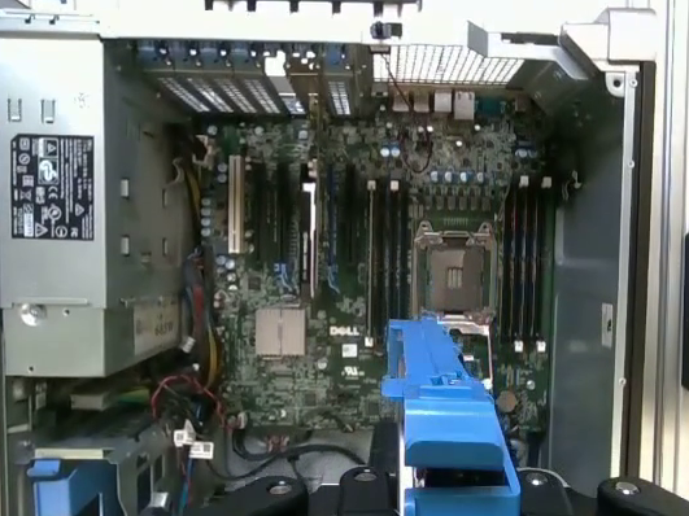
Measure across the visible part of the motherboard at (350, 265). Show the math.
True size ≈ 31.5 cm
Edges: (212, 265), (550, 265)
Apparent size = 550 - 212 = 338 px
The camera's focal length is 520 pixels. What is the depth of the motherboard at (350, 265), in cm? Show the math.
Distance = focal length · true size / apparent size = 520 · 31.5 / 338 = 48.5 cm
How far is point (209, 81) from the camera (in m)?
0.373
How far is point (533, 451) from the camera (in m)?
0.509
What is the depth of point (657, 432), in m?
0.526
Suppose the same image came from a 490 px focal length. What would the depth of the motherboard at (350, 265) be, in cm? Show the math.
Distance = focal length · true size / apparent size = 490 · 31.5 / 338 = 45.7 cm
